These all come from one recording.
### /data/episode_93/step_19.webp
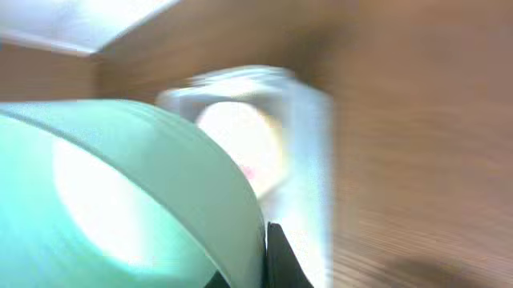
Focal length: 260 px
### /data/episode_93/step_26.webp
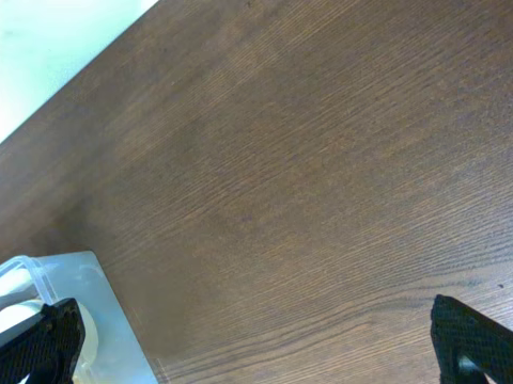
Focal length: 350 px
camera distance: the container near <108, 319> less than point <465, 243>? no
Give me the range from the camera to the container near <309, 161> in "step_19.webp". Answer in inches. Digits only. 10.9
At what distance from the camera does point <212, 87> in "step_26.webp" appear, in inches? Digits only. 15.0
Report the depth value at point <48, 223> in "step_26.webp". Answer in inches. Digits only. 18.6
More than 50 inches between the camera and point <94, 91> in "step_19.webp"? no
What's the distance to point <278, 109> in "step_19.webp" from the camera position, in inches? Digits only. 11.6
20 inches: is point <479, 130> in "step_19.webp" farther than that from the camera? no
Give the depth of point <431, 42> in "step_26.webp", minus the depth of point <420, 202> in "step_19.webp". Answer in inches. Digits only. 3.5
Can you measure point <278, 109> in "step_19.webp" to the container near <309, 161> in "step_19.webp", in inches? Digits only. 2.7
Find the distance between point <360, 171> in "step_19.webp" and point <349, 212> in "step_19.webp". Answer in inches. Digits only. 1.8
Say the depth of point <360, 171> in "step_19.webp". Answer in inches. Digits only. 10.0
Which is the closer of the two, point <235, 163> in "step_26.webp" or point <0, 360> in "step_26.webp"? point <0, 360> in "step_26.webp"
